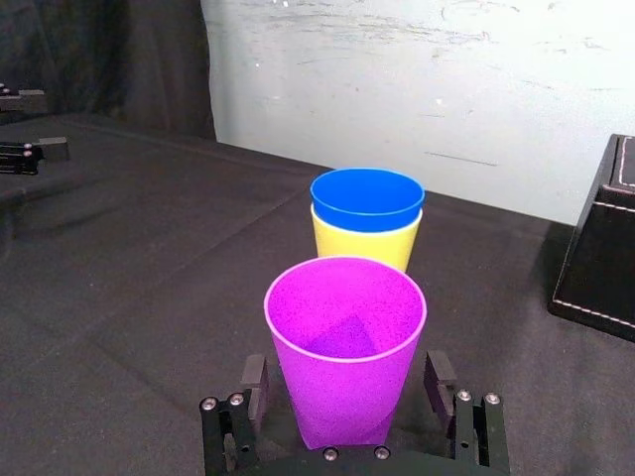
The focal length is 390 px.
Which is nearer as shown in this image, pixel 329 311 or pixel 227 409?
pixel 227 409

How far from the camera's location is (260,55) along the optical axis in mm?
800

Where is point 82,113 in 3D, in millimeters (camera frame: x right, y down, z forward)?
(-459, -252, 745)

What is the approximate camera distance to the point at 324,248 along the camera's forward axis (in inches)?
8.64

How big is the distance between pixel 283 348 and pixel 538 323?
7.88 inches

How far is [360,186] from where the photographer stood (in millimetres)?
249

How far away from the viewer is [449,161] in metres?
0.670

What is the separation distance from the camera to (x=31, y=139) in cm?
60.5

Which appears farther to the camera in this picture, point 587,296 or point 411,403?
point 587,296

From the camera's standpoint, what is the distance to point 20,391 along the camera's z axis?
214 mm

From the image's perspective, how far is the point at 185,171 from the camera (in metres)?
0.495

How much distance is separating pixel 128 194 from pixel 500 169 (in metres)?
0.545

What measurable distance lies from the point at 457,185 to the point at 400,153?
0.393 ft

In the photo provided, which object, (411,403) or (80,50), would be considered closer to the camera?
(411,403)

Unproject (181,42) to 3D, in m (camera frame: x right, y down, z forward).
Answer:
(-0.276, -0.398, 0.762)

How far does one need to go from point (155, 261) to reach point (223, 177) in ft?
0.602

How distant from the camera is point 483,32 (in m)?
0.561
